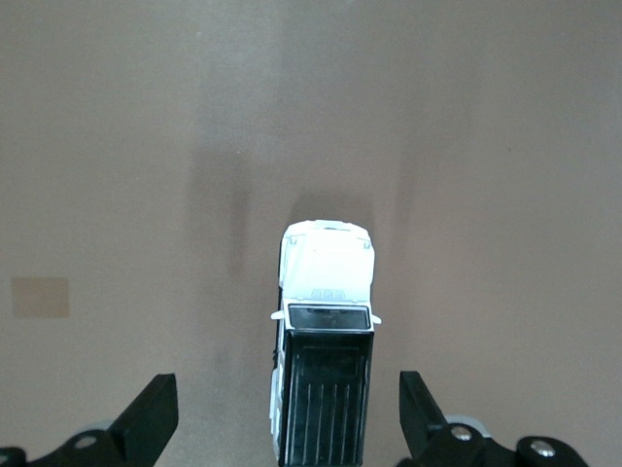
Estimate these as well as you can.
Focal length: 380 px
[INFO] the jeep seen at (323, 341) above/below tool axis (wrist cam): 0.5 in up.
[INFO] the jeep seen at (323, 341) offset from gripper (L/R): 0.6 in to the right.
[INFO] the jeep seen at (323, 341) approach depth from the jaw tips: 0.5 in.
